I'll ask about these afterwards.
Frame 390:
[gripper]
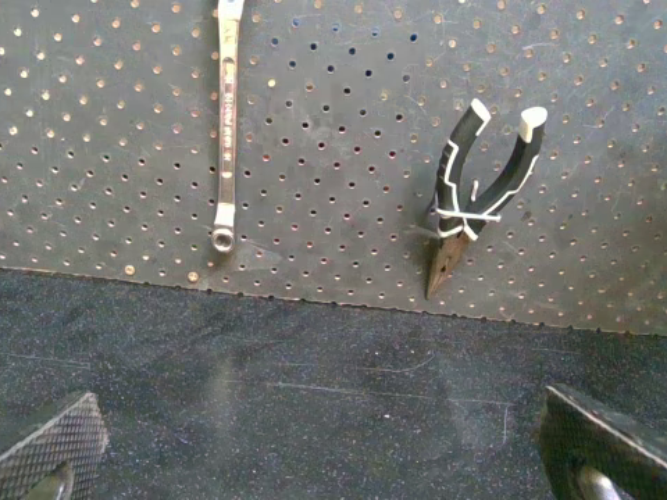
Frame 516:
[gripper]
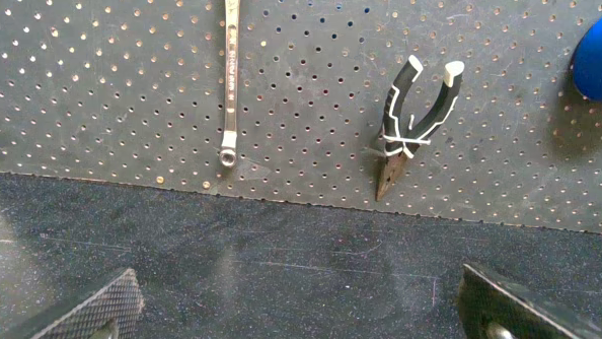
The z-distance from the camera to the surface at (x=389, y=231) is 0.358 m.
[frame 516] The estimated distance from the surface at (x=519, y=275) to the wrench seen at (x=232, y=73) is 0.339 m.
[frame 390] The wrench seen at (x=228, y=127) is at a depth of 0.308 m.
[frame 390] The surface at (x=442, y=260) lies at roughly 0.354 m from the camera.
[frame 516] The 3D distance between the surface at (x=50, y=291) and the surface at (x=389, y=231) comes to 0.310 m.
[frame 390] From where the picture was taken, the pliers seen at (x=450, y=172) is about 0.307 m away.
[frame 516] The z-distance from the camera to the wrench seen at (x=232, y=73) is 0.308 m.
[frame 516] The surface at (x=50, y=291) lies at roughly 0.244 m from the camera.
